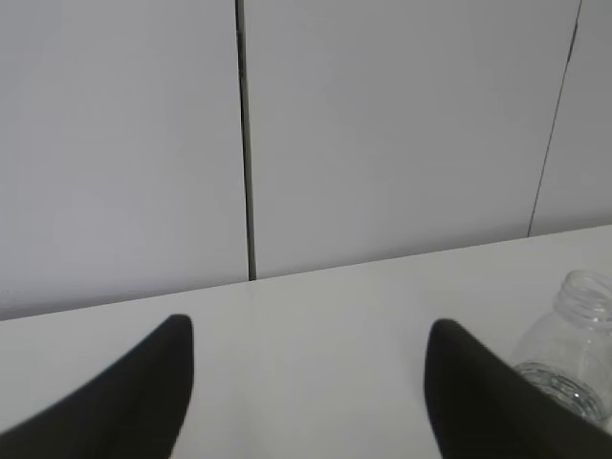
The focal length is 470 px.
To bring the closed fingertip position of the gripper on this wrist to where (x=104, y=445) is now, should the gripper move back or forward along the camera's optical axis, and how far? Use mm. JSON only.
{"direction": "back", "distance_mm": 52}

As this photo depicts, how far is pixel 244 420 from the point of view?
1.220ft

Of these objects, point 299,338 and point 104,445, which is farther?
point 299,338

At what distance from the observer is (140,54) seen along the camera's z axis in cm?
41.7

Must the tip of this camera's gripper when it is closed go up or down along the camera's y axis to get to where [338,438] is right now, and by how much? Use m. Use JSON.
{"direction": "down", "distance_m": 0.138}

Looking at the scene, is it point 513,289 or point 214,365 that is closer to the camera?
point 214,365

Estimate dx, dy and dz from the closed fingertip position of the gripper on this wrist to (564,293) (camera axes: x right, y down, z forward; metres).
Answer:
(0.141, 0.012, 0.142)

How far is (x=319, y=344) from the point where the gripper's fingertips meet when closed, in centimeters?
34.1

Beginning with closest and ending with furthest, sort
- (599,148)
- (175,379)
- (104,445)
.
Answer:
(104,445), (175,379), (599,148)

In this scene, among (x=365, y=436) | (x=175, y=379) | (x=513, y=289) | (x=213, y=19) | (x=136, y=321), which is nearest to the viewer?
(x=175, y=379)

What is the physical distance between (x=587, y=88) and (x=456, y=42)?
0.214 m

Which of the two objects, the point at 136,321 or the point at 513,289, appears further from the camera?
the point at 513,289

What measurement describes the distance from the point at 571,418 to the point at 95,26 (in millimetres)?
433

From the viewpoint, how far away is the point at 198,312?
489 millimetres

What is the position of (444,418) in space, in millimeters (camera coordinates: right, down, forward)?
(31, 46, 108)

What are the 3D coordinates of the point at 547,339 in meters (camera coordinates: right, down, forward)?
(0.141, 0.074, 0.276)

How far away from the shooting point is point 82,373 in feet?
1.352

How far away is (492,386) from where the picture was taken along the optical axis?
87mm

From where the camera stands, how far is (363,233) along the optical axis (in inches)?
22.95

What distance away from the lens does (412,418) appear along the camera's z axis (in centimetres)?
37.6

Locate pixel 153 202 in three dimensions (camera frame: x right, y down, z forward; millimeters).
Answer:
(-155, -11, 479)

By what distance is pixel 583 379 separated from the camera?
0.265 meters

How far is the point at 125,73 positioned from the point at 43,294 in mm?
245

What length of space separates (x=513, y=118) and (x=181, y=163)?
0.400 meters

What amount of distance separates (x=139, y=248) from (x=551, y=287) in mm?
461

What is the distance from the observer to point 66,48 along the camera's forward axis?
0.399 m

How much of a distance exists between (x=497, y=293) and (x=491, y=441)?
18.98 inches
